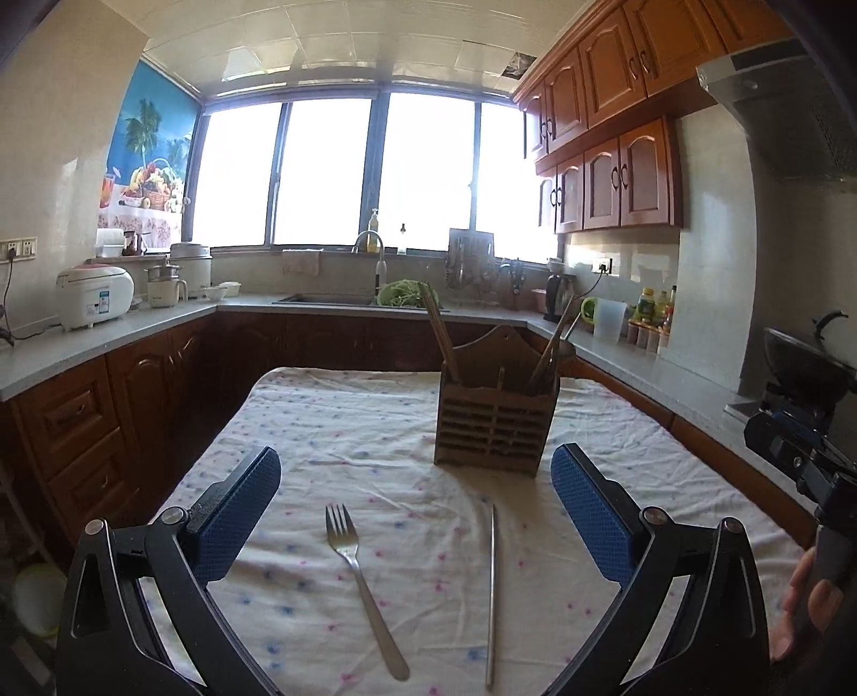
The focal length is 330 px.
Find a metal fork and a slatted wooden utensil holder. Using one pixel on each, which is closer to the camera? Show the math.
Metal fork: pixel (343, 539), depth ≈ 27.7 cm
Slatted wooden utensil holder: pixel (492, 419), depth ≈ 39.6 cm
Compare the depths: 27.7 < 39.6
Closer: metal fork
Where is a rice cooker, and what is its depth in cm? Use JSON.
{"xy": [192, 257], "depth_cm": 143.2}
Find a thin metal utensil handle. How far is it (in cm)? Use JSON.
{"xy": [492, 607], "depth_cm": 20.6}
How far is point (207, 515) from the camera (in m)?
0.06
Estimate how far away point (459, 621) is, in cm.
19.4
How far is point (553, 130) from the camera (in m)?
1.33
